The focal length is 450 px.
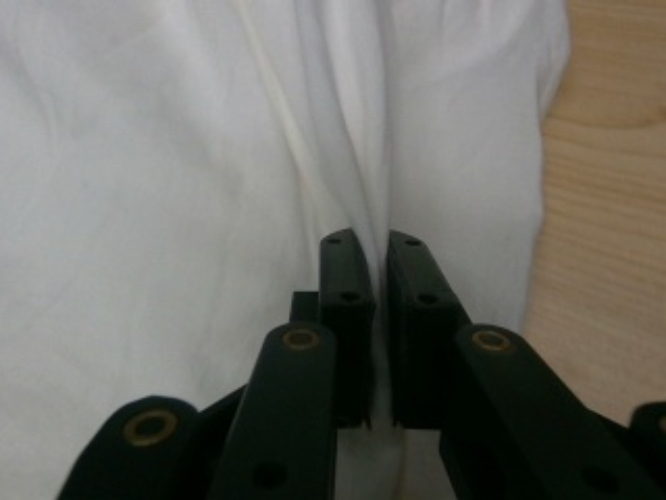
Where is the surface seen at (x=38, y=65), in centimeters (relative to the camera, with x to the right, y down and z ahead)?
(-10.9, -6.8, 16.4)

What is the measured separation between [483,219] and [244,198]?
0.205ft

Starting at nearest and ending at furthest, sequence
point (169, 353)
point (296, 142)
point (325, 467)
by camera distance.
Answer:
point (325, 467) → point (169, 353) → point (296, 142)

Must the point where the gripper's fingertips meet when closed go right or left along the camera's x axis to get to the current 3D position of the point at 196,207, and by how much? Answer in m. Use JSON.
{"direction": "left", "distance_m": 0.044}

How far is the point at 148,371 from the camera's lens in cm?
9.9

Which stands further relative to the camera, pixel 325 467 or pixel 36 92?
pixel 36 92

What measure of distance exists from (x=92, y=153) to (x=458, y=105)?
11.5 cm

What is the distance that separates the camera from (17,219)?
132 mm

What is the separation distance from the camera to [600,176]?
0.426ft

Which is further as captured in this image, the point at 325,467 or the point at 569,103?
the point at 569,103

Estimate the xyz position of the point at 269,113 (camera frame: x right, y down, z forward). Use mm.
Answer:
(-20, -42, 140)

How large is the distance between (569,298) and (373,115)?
2.74 inches

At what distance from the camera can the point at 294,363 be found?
65 millimetres

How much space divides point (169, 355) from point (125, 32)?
134 millimetres

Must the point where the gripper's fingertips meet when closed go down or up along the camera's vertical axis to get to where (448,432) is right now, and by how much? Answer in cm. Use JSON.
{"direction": "down", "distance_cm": 2.4}

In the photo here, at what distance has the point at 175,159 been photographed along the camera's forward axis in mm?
137

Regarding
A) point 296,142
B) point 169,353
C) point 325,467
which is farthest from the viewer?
point 296,142

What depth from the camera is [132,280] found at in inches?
4.51

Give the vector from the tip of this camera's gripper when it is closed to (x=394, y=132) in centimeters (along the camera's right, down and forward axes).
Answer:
(1.1, -4.0, 1.7)

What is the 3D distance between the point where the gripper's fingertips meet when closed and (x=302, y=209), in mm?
23

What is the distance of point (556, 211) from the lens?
0.123 meters

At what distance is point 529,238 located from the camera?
0.107 meters

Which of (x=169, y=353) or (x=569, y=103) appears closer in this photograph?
(x=169, y=353)

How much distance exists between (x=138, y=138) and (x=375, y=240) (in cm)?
9.2

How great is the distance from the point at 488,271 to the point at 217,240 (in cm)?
6.7

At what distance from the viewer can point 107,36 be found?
16.9cm

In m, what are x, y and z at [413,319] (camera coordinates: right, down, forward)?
(0.013, 0.011, 0.074)
